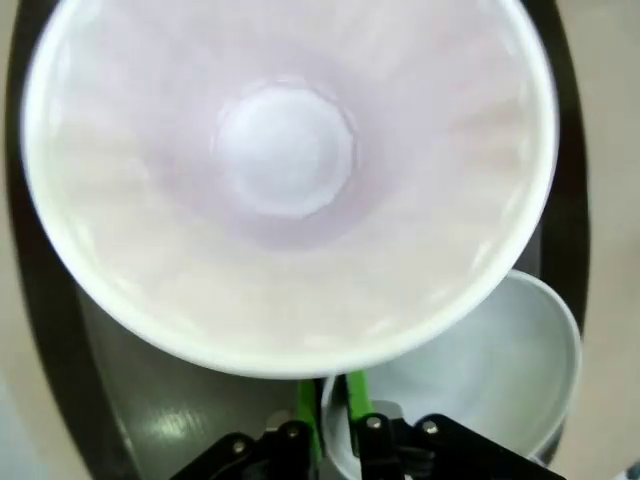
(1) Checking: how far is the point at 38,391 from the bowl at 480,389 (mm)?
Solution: Just about 235mm.
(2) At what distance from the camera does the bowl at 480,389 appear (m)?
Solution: 0.151m or so.
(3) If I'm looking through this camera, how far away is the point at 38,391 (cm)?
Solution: Looks like 15.1cm.
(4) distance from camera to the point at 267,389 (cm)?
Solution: Looks like 17.0cm.
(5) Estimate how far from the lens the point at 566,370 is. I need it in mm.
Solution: That's 138mm.
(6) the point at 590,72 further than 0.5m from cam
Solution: No.
